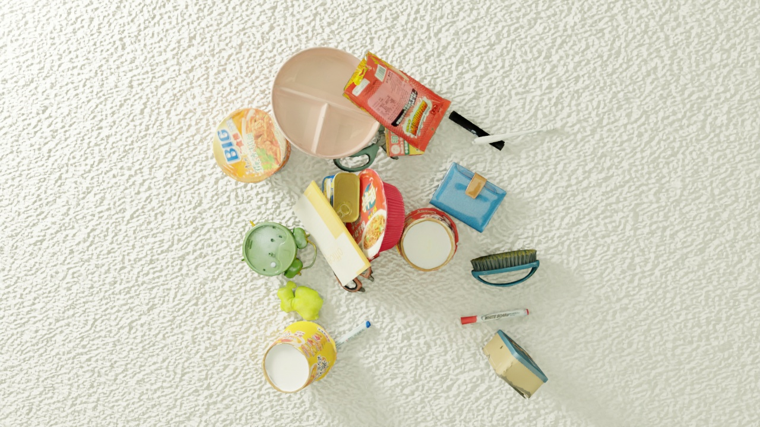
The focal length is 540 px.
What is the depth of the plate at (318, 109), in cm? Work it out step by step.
Edges: (325, 46), (325, 158)
Real span parallel to the image plane ≈ 22.5 cm
Span in the image = 158 - 46 = 112 px
Depth = focal length * real span / span in the image = 540 * 22.5 / 112 = 108.5 cm
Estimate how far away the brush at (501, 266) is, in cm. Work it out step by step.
Edges: (471, 273), (539, 263)
Real span parallel to the image plane ≈ 14.5 cm
Span in the image = sqrt((539 - 471)^2 + (273 - 263)^2) = 69 px
Depth = focal length * real span / span in the image = 540 * 14.5 / 69 = 113.5 cm
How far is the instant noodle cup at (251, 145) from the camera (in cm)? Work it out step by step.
Edges: (230, 113), (272, 175)
Real span parallel to the image plane ≈ 15.7 cm
Span in the image = sqrt((272 - 230)^2 + (175 - 113)^2) = 75 px
Depth = focal length * real span / span in the image = 540 * 15.7 / 75 = 113.0 cm
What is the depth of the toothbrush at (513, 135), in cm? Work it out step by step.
Edges: (472, 142), (555, 128)
Real span parallel to the image plane ≈ 17.5 cm
Span in the image = sqrt((555 - 472)^2 + (142 - 128)^2) = 84 px
Depth = focal length * real span / span in the image = 540 * 17.5 / 84 = 112.5 cm
